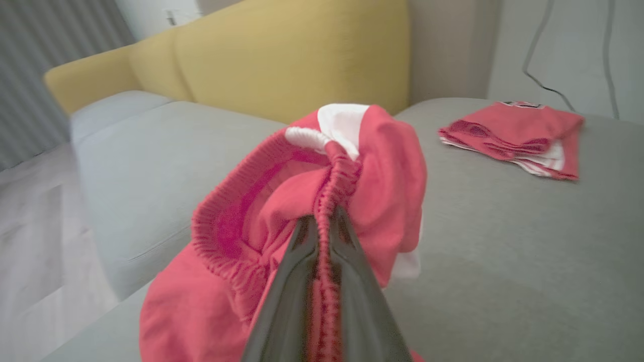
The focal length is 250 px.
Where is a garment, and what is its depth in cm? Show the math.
Location: (524, 132)
Edge pixels: (462, 118), (577, 150)
Size in pixels = sqrt((577 - 462)^2 + (150 - 118)^2) = 119 px
True size ≈ 17.5 cm
Distance = focal length * true size / size in pixels = 250 * 17.5 / 119 = 36.8 cm
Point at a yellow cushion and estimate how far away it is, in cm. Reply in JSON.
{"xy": [280, 57], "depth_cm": 68.7}
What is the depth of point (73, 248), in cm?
103.3
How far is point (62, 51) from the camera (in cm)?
228.4
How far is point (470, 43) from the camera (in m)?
0.628
